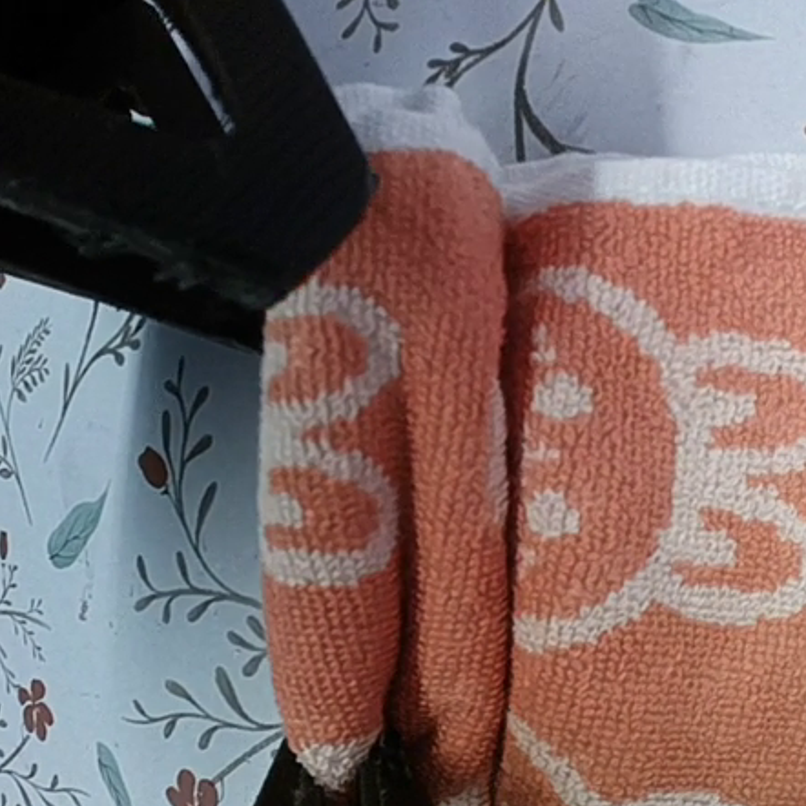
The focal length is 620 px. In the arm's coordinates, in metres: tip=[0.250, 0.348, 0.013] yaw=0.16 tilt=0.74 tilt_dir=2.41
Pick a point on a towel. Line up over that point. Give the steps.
Towel: pixel (589, 449)
Going straight down, the gripper lands at: (372, 728)
Error right in the image ≈ 0.040 m
Error up in the image ≈ 0.046 m
Image right, in the arm's axes = (cos(yaw), sin(yaw)) = (cos(0.16), sin(0.16)) = (0.987, 0.159)
Image up, in the arm's axes = (-sin(yaw), cos(yaw)) = (-0.159, 0.987)
Move = error right · image right + error up · image up = 0.040 · (0.987, 0.159) + 0.046 · (-0.159, 0.987) = (0.032, 0.052) m
Target = tip + move = (0.250, 0.348) + (0.032, 0.052) = (0.282, 0.400) m
Distance to move = √(0.032² + 0.052²) = 0.061 m
Lined up before the move (within 0.02 m)? 0.061 ≥ 0.02, so no
